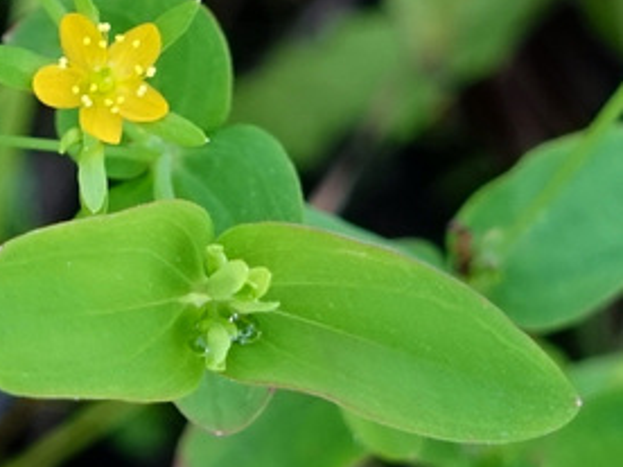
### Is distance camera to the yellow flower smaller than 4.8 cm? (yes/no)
No.

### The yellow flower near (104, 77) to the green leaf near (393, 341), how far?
2.0 cm.

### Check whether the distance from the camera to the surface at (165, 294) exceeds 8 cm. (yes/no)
Yes.

